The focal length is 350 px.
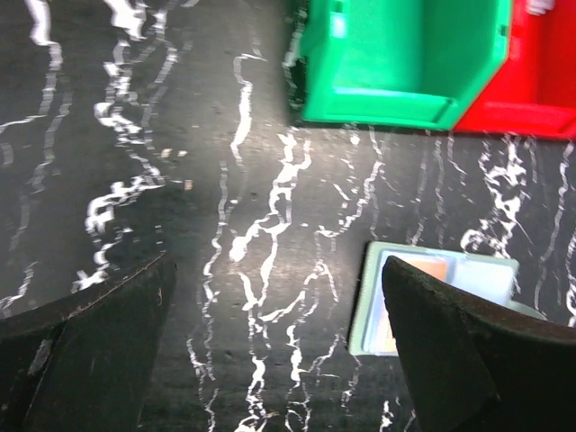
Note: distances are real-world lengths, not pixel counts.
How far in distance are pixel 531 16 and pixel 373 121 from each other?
19.3 centimetres

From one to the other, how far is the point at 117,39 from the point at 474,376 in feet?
0.925

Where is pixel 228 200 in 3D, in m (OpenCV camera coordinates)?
(-0.042, -0.014, 0.277)

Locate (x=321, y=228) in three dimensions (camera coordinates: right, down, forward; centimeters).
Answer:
(3.4, 0.8, 29.6)

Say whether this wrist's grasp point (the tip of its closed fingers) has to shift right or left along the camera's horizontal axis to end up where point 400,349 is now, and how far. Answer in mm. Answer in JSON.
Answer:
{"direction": "right", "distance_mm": 45}

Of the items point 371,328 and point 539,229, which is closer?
point 371,328

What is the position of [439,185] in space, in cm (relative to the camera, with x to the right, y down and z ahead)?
(14.2, -2.9, 31.5)

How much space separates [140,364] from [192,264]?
0.541 feet

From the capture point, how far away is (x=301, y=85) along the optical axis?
0.277 m

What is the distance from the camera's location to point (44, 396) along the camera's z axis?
6.9cm

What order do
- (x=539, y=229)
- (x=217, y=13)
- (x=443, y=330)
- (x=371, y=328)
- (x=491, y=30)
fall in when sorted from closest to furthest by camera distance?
(x=443, y=330) < (x=491, y=30) < (x=217, y=13) < (x=371, y=328) < (x=539, y=229)

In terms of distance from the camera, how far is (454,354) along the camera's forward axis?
86 millimetres

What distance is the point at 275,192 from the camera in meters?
0.284

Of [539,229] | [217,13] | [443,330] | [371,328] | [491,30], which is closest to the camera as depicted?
[443,330]

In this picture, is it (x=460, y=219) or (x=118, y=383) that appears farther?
(x=460, y=219)

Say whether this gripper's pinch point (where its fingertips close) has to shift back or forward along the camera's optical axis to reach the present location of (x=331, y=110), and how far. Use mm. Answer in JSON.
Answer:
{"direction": "forward", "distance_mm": 97}

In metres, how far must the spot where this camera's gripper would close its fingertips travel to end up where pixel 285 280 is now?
0.150

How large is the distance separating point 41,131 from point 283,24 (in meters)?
0.192

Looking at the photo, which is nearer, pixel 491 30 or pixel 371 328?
pixel 491 30

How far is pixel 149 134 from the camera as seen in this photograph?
10.17 inches

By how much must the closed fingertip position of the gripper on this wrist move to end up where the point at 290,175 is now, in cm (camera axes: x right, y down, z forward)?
(0.9, -5.4, 13.6)

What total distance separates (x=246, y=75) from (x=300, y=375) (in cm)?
25.5

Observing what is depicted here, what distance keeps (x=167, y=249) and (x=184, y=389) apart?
4.66 inches

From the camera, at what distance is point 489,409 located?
73mm

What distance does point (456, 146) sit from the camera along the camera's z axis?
314 millimetres

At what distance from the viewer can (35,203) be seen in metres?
0.248

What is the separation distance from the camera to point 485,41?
0.756 ft
